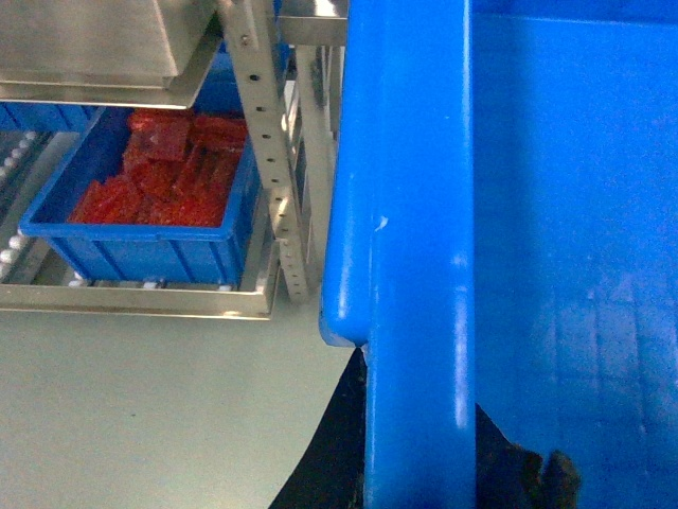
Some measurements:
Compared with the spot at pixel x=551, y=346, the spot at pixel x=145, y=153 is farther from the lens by 69.1 cm.
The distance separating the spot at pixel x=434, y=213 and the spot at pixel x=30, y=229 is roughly 87.3 cm.
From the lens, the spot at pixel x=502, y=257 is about 22.8 cm away.
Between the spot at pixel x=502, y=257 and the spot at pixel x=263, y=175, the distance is 54.0 cm.
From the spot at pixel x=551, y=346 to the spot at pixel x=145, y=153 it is 91.6 cm.
